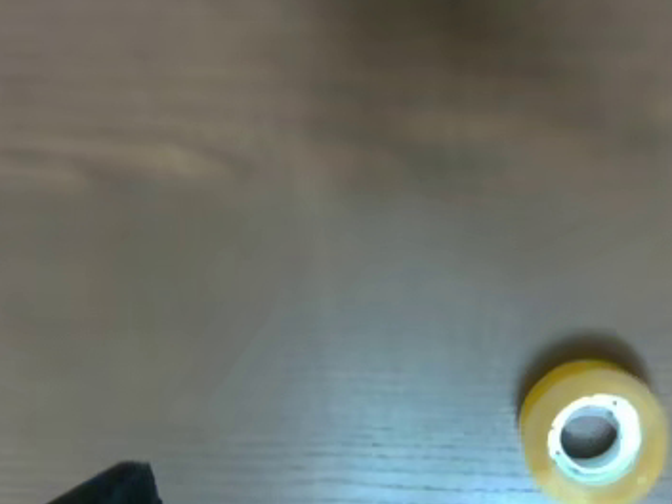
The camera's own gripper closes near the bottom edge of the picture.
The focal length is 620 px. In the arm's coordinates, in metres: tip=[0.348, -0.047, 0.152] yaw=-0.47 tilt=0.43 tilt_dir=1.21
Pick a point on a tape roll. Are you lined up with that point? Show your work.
Tape roll: pixel (587, 390)
Where the gripper would land: (424, 350)
Error right in the picture ≈ 0.062 m
Error up in the picture ≈ -0.011 m
Picture right, in the arm's axes = (cos(yaw), sin(yaw)) = (cos(-0.47), sin(-0.47)) = (0.892, -0.453)
Picture up, in the arm's axes = (-sin(yaw), cos(yaw)) = (0.453, 0.892)
Move = error right × picture right + error up × picture up = 0.062 × (0.892, -0.453) + (-0.011) × (0.453, 0.892) = (0.050, -0.038) m
Goal = tip + move = (0.348, -0.047) + (0.050, -0.038) = (0.398, -0.085) m
Length of the move = √(0.050² + (-0.038)²) = 0.063 m
Lined up (within 0.02 m)? 0.063 ≥ 0.02, so no
